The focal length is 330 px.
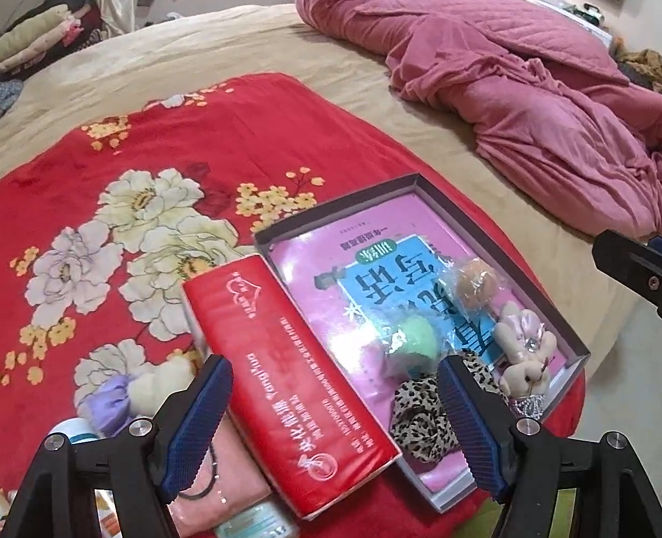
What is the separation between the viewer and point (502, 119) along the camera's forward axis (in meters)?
0.437

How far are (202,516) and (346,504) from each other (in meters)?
0.109

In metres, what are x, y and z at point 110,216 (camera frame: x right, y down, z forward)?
(-0.293, -0.069, 0.367)

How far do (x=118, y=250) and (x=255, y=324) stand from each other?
0.251 meters

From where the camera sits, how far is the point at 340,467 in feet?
0.532

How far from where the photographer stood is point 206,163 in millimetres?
434

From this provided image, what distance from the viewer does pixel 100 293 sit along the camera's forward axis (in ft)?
0.993

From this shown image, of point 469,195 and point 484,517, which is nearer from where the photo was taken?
point 484,517

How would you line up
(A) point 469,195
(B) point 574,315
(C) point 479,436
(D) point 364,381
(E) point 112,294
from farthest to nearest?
(A) point 469,195, (B) point 574,315, (E) point 112,294, (D) point 364,381, (C) point 479,436

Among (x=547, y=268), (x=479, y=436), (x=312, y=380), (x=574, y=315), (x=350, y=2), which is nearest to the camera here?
(x=479, y=436)

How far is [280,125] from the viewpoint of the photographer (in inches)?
19.82

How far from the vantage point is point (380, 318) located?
311 mm

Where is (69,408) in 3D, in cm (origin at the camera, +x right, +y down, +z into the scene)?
(-25.4, 13.3, 22.4)

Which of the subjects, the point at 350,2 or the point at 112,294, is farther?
the point at 350,2

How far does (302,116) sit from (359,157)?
0.147 metres

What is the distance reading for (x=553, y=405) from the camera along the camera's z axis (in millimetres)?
232

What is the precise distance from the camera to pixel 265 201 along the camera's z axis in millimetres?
401

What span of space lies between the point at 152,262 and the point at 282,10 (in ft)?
4.781

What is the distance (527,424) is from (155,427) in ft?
0.332

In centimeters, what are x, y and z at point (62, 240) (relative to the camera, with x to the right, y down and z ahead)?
(-36.9, -4.0, 34.4)

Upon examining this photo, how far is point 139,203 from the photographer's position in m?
0.384

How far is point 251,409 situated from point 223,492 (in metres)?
0.074

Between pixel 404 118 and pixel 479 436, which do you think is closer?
pixel 479 436
